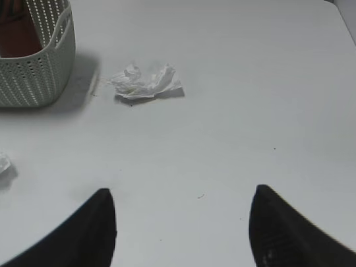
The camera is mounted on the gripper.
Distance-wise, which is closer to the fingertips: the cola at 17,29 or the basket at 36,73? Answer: the basket
